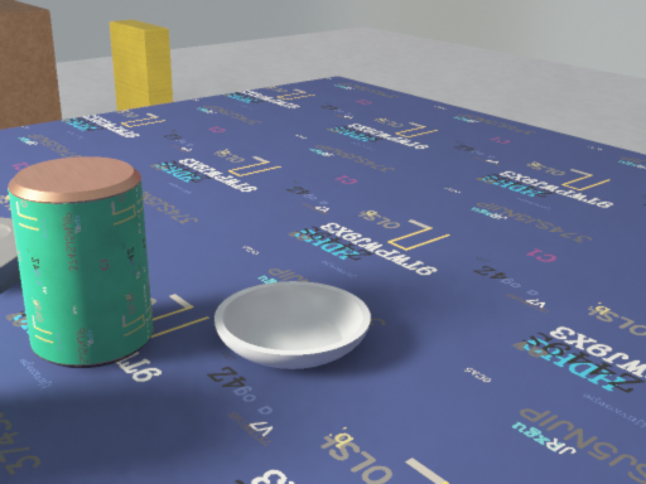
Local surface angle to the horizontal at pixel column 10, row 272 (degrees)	90
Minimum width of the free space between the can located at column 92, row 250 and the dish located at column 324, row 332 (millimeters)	40
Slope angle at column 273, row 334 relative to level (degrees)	0
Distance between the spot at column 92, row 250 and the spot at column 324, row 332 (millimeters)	156
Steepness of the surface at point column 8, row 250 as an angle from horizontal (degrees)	0
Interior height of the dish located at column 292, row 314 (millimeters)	17
